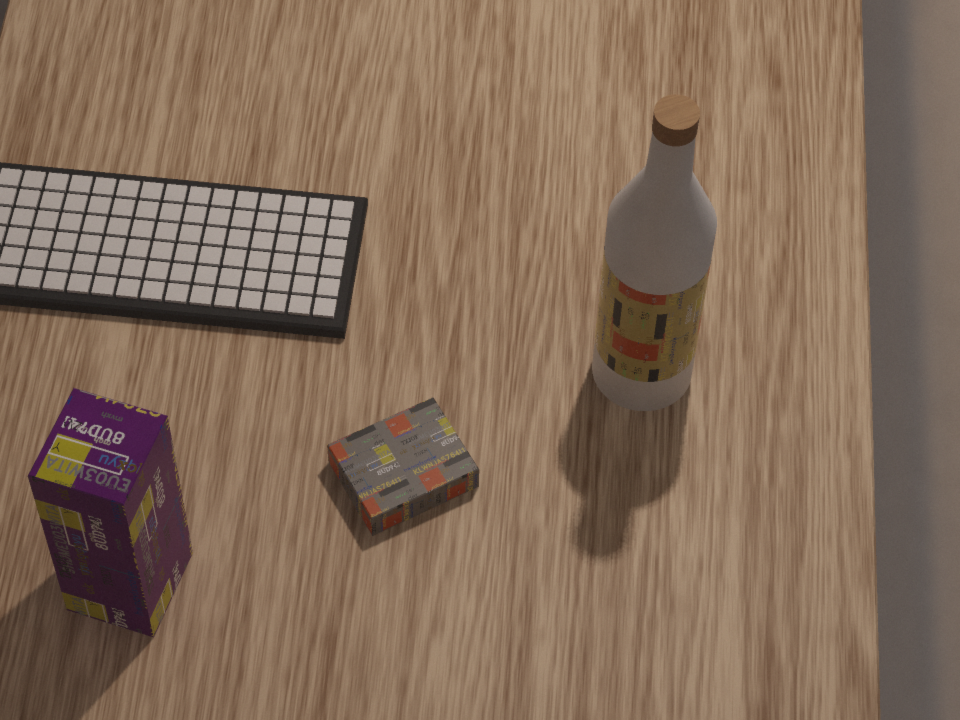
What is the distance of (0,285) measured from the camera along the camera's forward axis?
1.73 m

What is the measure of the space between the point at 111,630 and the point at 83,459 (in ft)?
0.61

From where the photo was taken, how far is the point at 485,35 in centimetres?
190.0

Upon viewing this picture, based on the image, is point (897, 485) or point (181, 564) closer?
point (181, 564)

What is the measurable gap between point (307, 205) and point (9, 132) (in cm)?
26.0

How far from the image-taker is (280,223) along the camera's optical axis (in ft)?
5.80

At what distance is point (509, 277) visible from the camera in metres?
1.76

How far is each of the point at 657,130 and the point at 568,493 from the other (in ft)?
1.03

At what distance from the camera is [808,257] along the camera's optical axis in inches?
69.87

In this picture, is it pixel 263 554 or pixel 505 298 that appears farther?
pixel 505 298

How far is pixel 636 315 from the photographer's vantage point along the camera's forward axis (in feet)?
5.23

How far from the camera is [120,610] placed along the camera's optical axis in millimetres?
1560

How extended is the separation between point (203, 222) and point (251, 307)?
0.09 meters

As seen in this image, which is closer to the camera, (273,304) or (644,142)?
(273,304)

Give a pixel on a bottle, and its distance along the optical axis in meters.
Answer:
(655,269), 1.543 meters

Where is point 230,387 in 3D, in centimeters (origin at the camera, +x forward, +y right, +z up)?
(169.8, -18.8, -2.1)

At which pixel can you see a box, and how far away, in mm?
(403,466), 1631 mm

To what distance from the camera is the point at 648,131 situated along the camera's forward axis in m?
1.84

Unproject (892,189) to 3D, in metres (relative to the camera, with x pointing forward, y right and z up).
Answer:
(1.933, 0.354, 0.146)
